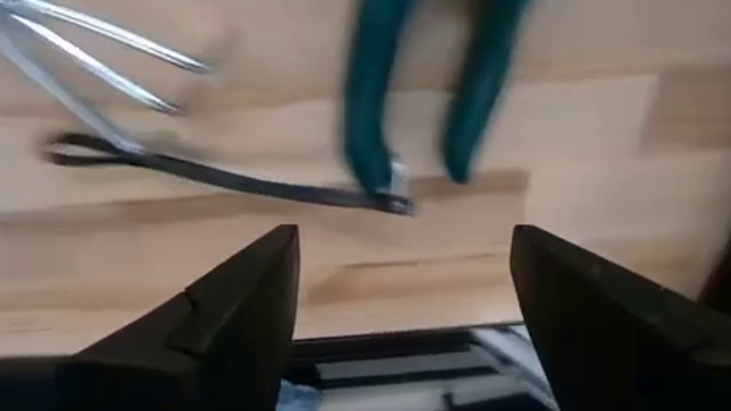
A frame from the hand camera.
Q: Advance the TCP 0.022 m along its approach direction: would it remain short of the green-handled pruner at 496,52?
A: yes
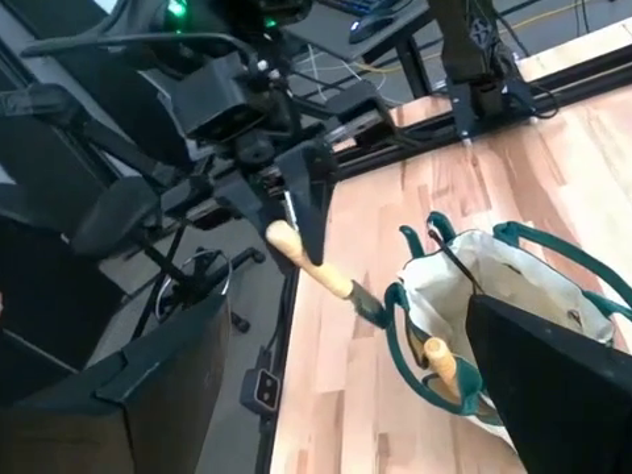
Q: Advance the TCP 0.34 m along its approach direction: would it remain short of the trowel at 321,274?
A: no
